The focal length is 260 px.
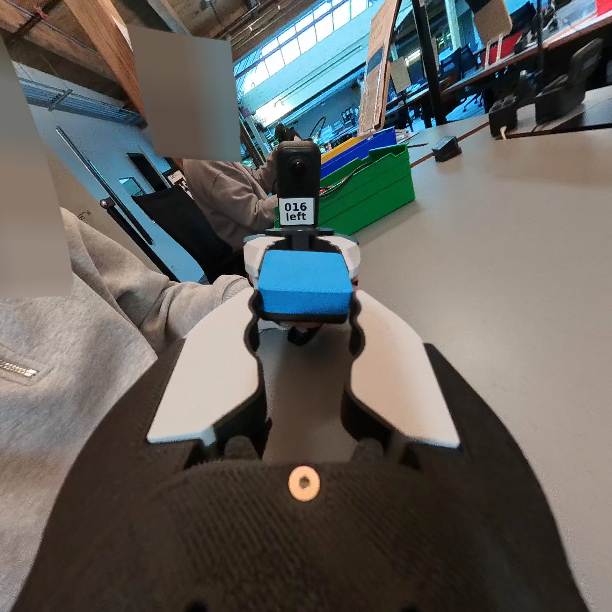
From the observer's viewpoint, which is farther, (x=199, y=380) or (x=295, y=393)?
(x=295, y=393)

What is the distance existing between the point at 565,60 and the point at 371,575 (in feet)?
8.453

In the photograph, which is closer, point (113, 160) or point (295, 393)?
point (295, 393)

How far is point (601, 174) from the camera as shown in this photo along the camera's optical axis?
29.3 cm

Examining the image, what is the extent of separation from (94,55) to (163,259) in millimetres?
2726

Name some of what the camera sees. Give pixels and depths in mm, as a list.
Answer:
- seated person [225,195]: 1000 mm
- green bin [367,195]: 491 mm
- small black box [445,149]: 607 mm
- block [304,288]: 130 mm

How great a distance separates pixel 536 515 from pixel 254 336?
0.090 metres

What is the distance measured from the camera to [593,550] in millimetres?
104

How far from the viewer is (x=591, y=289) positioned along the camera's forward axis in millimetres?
191

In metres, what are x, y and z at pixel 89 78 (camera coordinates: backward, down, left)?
(-3.633, -3.218, 3.064)

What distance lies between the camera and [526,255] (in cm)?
25.1

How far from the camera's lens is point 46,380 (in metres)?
0.222

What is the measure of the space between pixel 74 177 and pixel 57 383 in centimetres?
428.2

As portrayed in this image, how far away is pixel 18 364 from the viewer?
8.64 inches

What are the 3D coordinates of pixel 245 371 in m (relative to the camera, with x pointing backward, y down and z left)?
(-0.080, 0.020, 0.019)

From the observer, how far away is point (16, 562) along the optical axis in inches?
6.44

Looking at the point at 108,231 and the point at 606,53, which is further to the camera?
the point at 108,231

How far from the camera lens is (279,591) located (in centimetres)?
3.8
